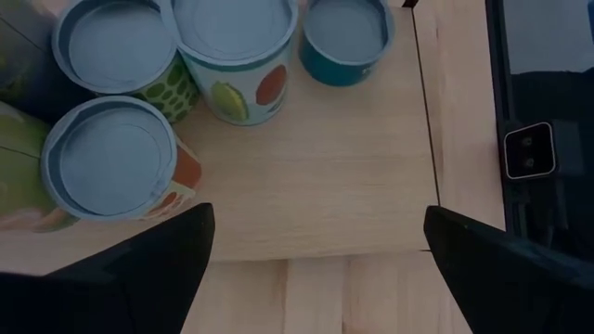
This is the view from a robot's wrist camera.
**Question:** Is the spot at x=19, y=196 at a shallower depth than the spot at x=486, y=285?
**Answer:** No.

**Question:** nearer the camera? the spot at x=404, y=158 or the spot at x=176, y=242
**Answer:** The spot at x=176, y=242, I think.

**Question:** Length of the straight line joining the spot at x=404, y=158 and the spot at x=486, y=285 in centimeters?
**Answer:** Just about 16 cm.

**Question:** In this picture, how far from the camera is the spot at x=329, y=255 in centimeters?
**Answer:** Roughly 21 cm from the viewpoint.

